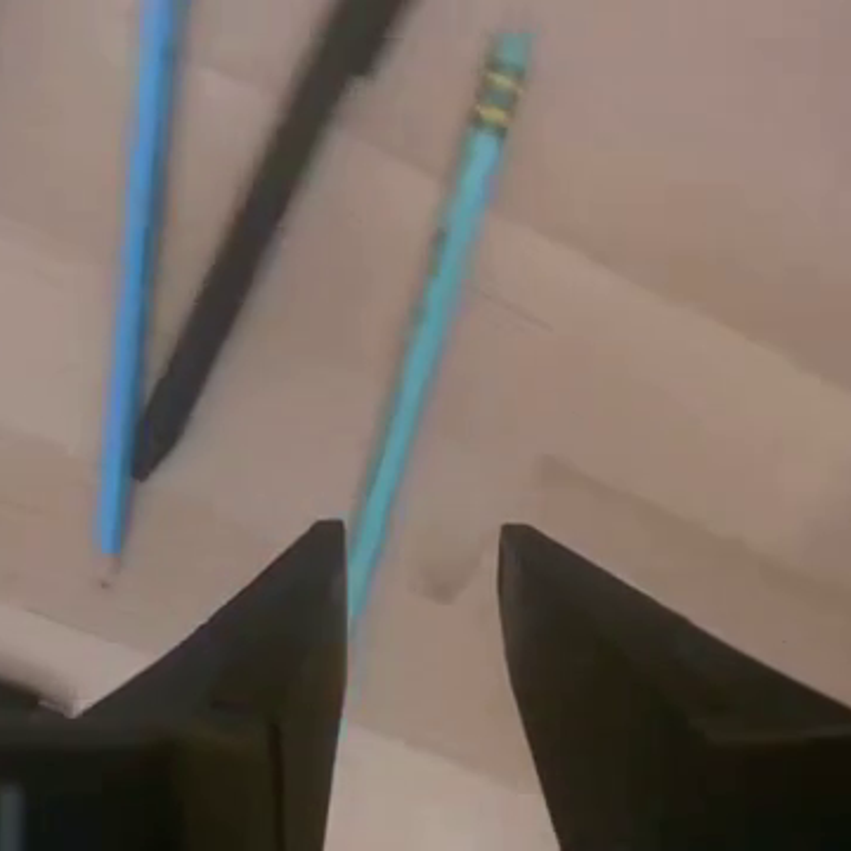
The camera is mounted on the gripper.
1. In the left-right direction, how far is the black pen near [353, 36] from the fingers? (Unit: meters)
Should be 0.013 m to the left.
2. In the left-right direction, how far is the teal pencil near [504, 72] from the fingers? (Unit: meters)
Should be 0.019 m to the right.
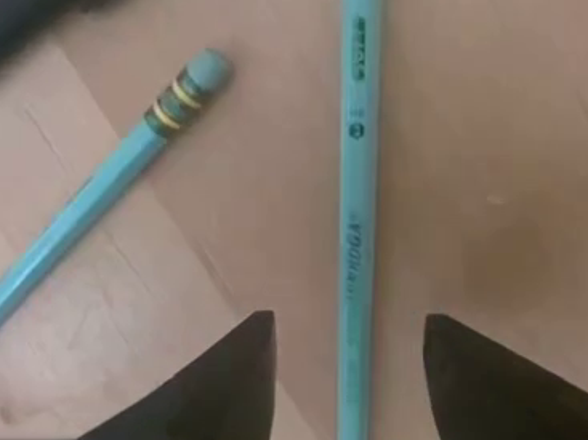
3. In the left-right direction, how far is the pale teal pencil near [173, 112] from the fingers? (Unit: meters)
Should be 0.039 m to the left.
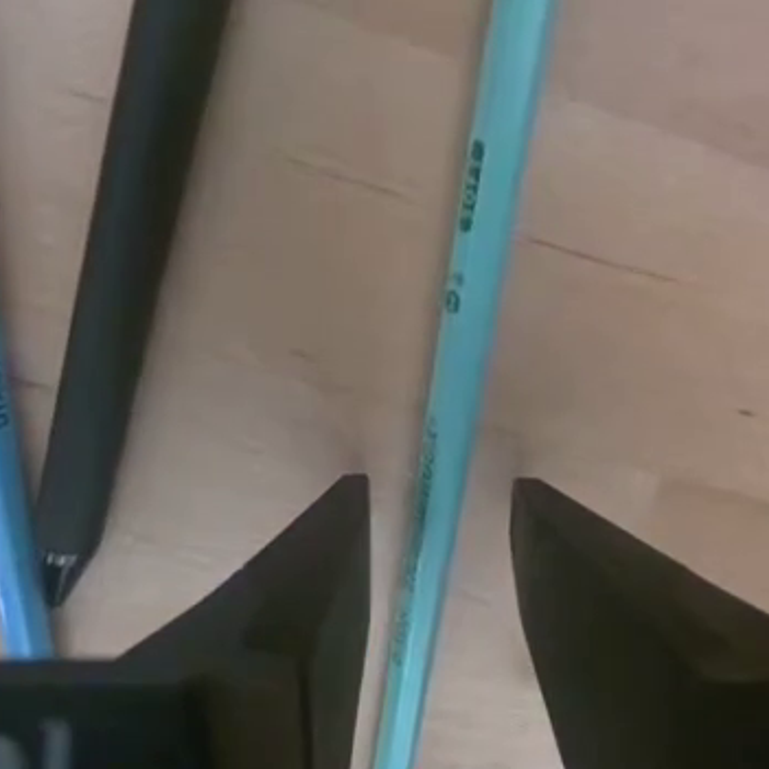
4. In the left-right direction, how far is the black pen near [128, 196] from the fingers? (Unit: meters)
Should be 0.042 m to the left.
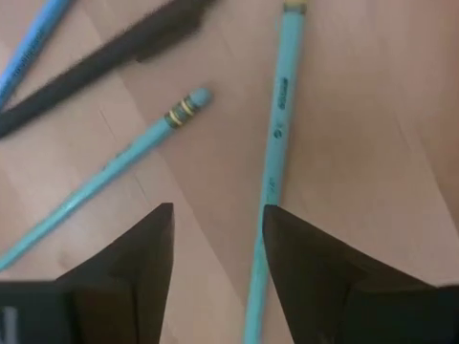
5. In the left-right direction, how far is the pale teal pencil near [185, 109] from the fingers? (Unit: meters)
Should be 0.013 m to the left.
